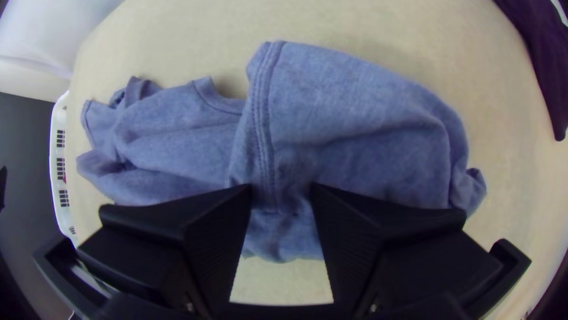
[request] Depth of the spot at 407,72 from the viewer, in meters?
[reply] 0.136 meters
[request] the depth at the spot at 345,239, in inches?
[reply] 2.4 inches
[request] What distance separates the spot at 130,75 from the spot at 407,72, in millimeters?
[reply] 330 millimeters
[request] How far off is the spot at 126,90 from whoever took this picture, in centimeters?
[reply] 16.4 centimeters
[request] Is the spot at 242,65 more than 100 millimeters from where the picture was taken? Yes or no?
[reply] Yes
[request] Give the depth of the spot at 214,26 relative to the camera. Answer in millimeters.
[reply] 183 millimeters
